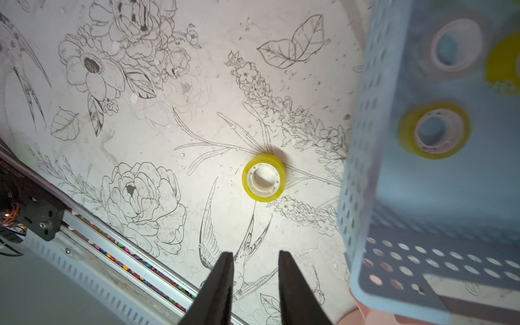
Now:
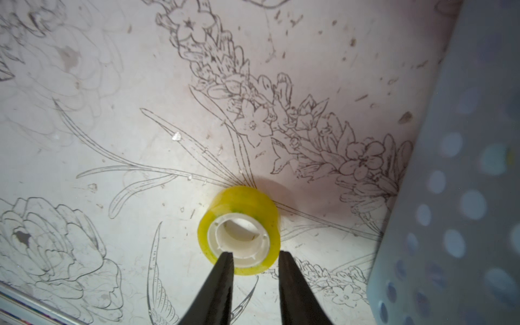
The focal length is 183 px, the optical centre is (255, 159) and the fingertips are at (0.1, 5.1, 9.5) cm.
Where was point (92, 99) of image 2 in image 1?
[193, 107]
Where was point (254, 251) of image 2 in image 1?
[271, 188]
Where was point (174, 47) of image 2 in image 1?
[237, 84]
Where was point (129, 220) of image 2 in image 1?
[199, 176]
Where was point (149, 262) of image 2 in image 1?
[205, 205]
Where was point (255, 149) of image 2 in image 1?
[273, 133]
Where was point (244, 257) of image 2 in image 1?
[265, 192]
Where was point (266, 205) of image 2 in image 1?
[279, 163]
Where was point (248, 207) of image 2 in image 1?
[270, 161]
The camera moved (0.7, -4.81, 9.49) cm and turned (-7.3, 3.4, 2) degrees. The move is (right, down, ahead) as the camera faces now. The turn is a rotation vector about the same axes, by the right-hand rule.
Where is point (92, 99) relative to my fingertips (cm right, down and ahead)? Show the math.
Match in image 1: (193, 107)
Lens distortion: small
With the camera's turn undone = (193, 107) rotated by (7.3, -3.4, -2) degrees = (175, 82)
Disparity in x = 175 - 92 = 83 px
Pixels from centre = 175 - 255 = -80 px
Depth = (focal length × move right - pixels from centre × move ahead) / disparity = (183 × 0.7 - (-80) × 9.49) / 83 = (128.1 - (-759.2)) / 83 = 887.3 / 83 = 10.7 cm
Right of the camera ≈ -9.5 cm
Down from the camera ≈ -3.3 cm
From the fingertips = (right, down, depth) - fingertips = (-9.5, -3.3, 10.7) - (0.1, 5.1, 9.5) = (-9.6, -8.4, 1.2) cm
Would the fingertips close on that exact spot? no
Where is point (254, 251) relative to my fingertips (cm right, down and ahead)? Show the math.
Match in image 1: (271, 188)
Lens distortion: small
With the camera's turn undone = (271, 188) rotated by (7.3, -3.4, -2) degrees = (261, 164)
Disparity in y = 164 - 251 = -87 px
Pixels from centre = 164 - 159 = 5 px
Depth = (focal length × move down - pixels from centre × move ahead) / disparity = (183 × (-4.81) - 5 × 9.49) / (-87) = (-880.23 - 47.45) / (-87) = -927.68 / (-87) = 10.7 cm
Right of the camera ≈ 0.0 cm
Down from the camera ≈ 5.0 cm
From the fingertips = (right, down, depth) - fingertips = (0.0, 5.0, 10.7) - (0.1, 5.1, 9.5) = (-0.1, -0.1, 1.2) cm
Would the fingertips close on that exact spot? maybe
